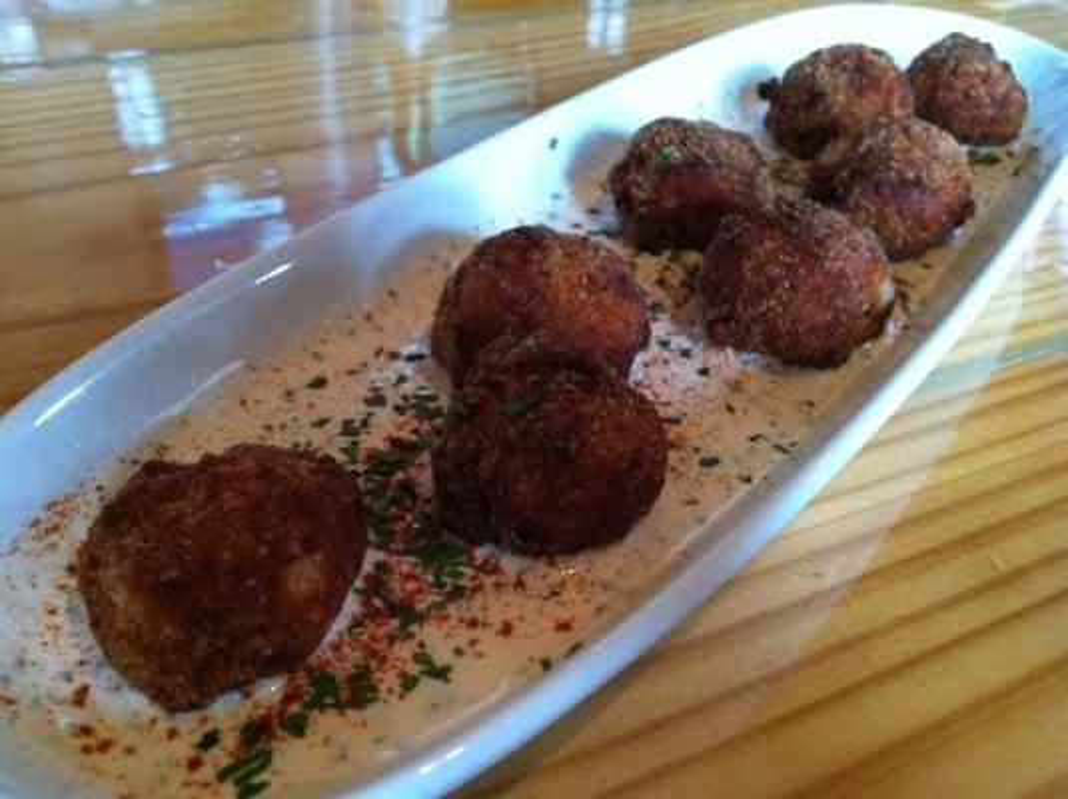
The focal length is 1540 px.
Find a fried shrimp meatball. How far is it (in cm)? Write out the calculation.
Position in the image: (220, 570)
Opposite edges: (98, 642), (358, 486)
Size in the image = √((358 - 98)² + (642 - 486)²) = 303 px
Actual size ≈ 4.3 cm
Distance = focal length × actual size / size in the image = 1540 × 4.3 / 303 = 21.9 cm
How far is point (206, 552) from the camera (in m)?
0.218
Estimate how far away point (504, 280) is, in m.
0.273
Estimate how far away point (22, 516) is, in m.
0.234
